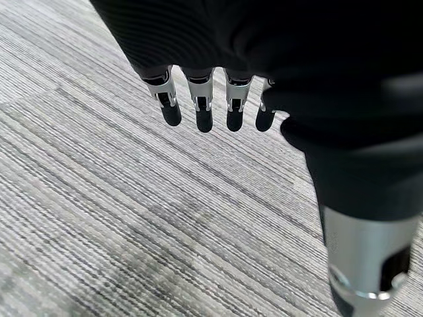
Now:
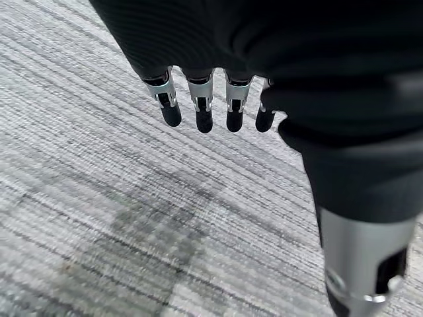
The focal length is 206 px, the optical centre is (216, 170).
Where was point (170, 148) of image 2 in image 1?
[207, 280]
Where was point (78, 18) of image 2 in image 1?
[128, 124]
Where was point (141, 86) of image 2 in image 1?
[180, 198]
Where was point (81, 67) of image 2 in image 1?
[127, 181]
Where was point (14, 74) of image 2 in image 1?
[63, 199]
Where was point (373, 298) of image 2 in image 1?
on the gripper
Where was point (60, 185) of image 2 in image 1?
out of view
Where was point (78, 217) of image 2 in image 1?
out of view
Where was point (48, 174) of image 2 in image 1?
out of view
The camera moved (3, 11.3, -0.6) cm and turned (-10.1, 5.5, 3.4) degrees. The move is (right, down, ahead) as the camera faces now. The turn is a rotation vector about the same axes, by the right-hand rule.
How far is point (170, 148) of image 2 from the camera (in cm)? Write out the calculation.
Same point in image 1: (207, 280)
Lens distortion: small
Without the rotation = (207, 280) rotated by (10.1, -5.5, -3.4) degrees = (194, 238)
Shift in y = 238 - 148 = 90 px
Pixels from centre = 238 - 170 = 68 px
Depth = (focal length · move down - pixels from centre · move ahead) / shift = (206 · 11.3 - 68 · (-0.6)) / 90 = (2327.8 - (-40.8)) / 90 = 2368.6 / 90 = 26.3 cm
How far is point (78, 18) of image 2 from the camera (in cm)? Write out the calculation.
Same point in image 1: (128, 124)
Lens distortion: small
Without the rotation = (128, 124) rotated by (10.1, -5.5, -3.4) degrees = (93, 87)
Shift in y = 87 - 18 = 69 px
Pixels from centre = 87 - 170 = -83 px
Depth = (focal length · move down - pixels from centre · move ahead) / shift = (206 · 11.3 - (-83) · (-0.6)) / 69 = (2327.8 - 49.8) / 69 = 2278 / 69 = 33.0 cm
